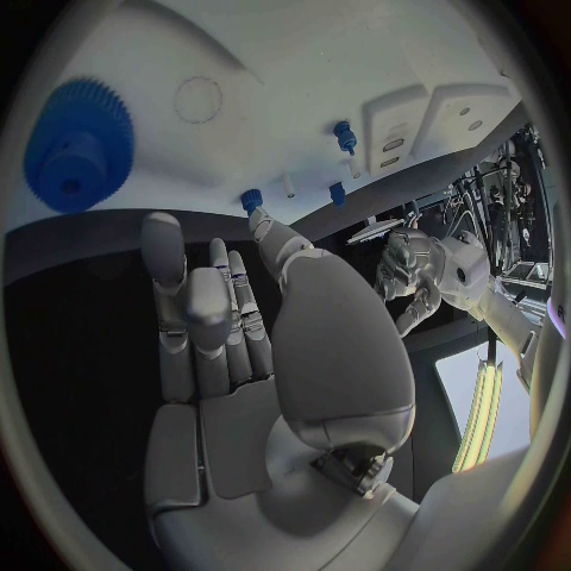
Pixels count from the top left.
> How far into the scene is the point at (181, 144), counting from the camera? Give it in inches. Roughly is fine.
Around 3 in
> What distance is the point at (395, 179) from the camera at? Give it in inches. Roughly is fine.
Around 9 in
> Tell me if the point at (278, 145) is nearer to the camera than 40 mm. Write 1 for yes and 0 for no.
0
